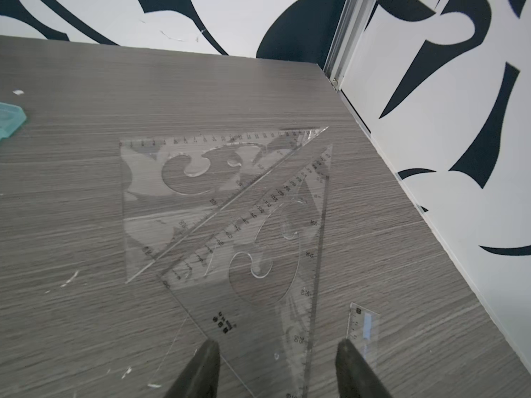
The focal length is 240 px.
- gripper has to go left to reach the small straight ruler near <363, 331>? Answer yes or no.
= No.
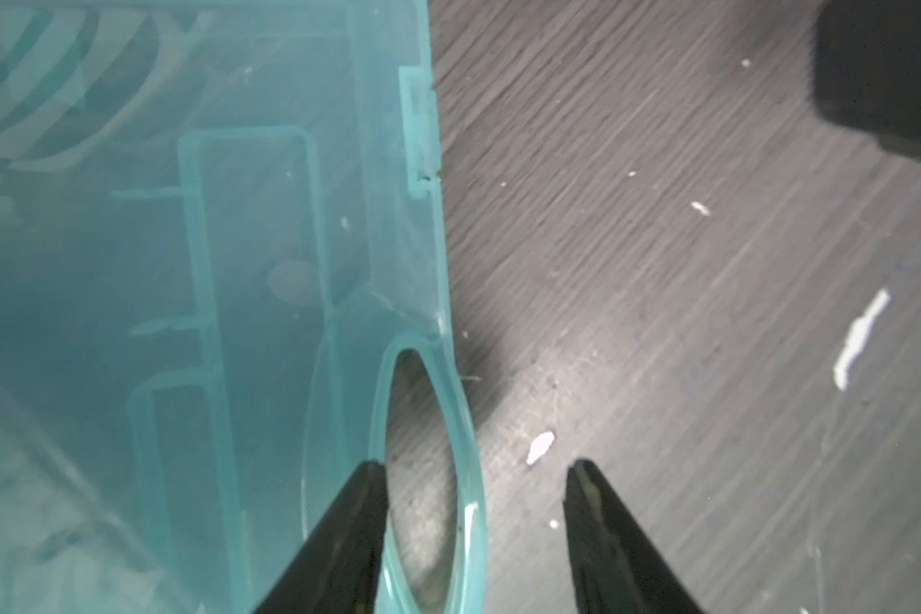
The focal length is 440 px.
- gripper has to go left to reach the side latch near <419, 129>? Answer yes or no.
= Yes.
